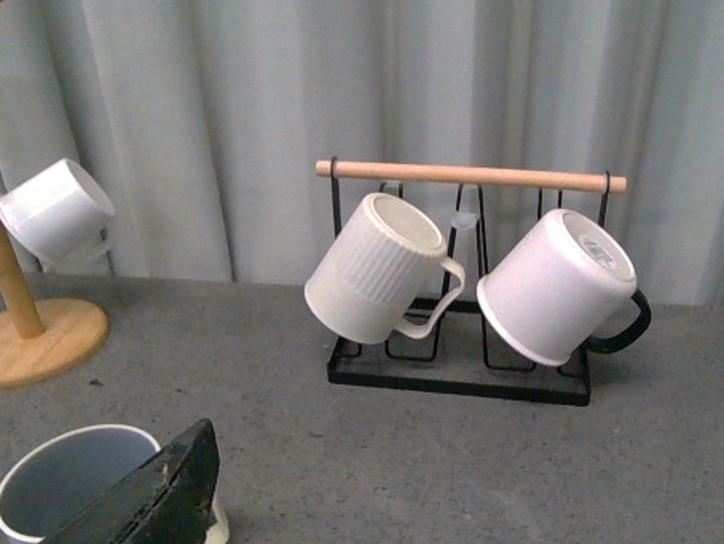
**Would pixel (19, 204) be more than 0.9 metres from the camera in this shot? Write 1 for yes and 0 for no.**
0

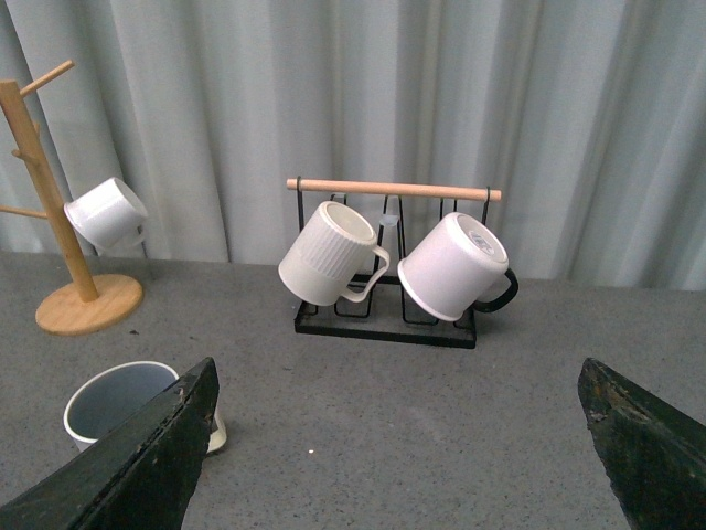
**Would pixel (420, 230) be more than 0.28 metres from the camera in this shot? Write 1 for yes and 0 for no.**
1

